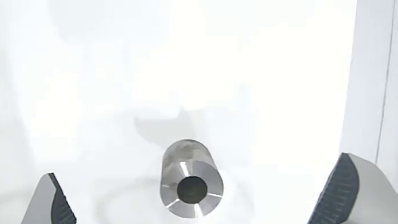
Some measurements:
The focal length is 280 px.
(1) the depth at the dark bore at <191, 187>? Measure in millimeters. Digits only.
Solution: 161
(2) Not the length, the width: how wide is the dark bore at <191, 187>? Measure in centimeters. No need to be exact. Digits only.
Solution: 2
